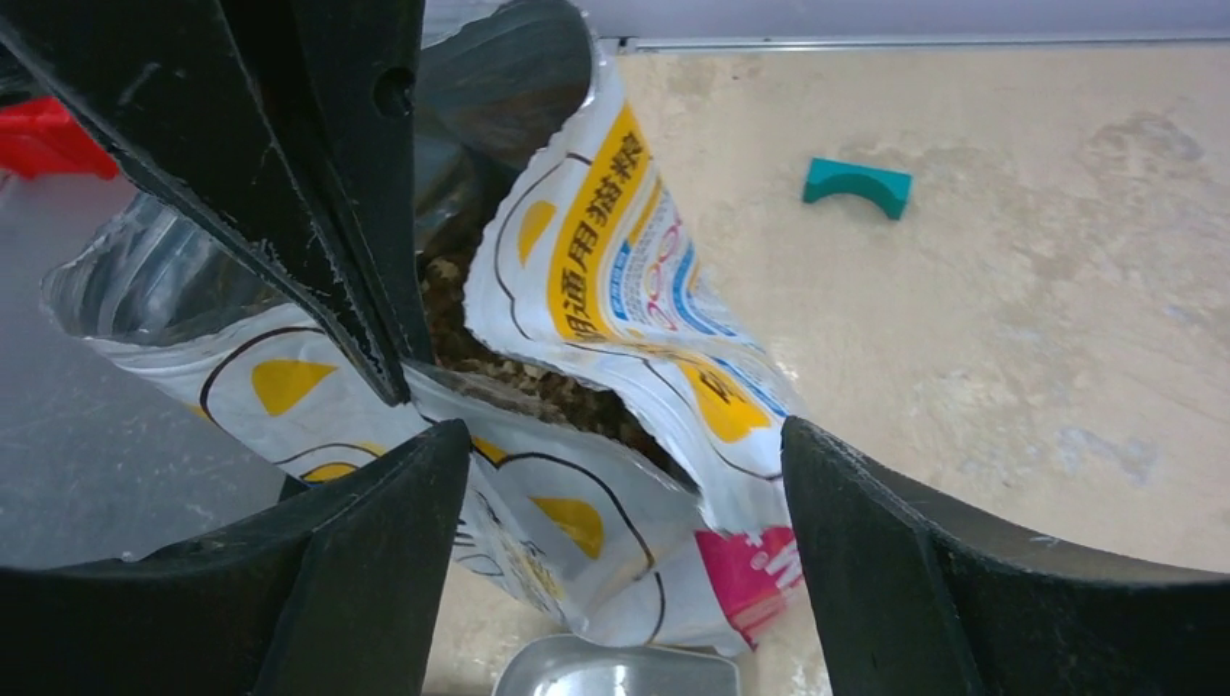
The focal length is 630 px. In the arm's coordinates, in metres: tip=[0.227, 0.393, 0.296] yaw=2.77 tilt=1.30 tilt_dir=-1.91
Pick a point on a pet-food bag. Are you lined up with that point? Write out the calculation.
Pet-food bag: at (647, 540)
Where the gripper would land if it went straight down: (618, 468)
Offset right in the picture ≈ 0.006 m
Offset up in the picture ≈ -0.012 m
Picture right, in the arm's axes = (cos(yaw), sin(yaw)) = (cos(2.77), sin(2.77)) = (-0.932, 0.363)
Picture up, in the arm's axes = (-sin(yaw), cos(yaw)) = (-0.363, -0.932)
Move = offset right * picture right + offset up * picture up = 0.006 * (-0.932, 0.363) + (-0.012) * (-0.363, -0.932) = (-0.001, 0.013) m
Target = tip + move = (0.227, 0.393) + (-0.001, 0.013) = (0.226, 0.406) m
Distance to move = sqrt((-0.001)^2 + 0.013^2) = 0.013 m
Lined up (within 0.02 m)? 0.013 < 0.02, so yes
